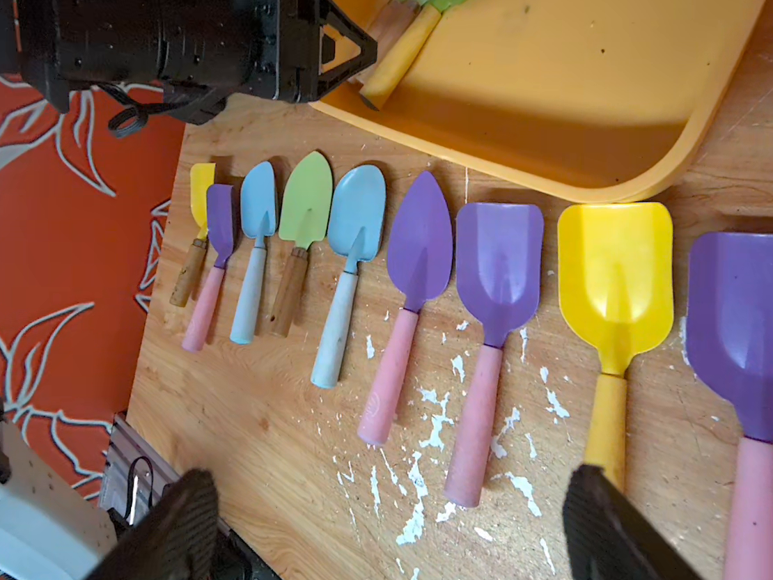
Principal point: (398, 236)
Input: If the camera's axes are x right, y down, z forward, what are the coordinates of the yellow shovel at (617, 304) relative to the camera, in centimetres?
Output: 14.6, 4.7, 30.2
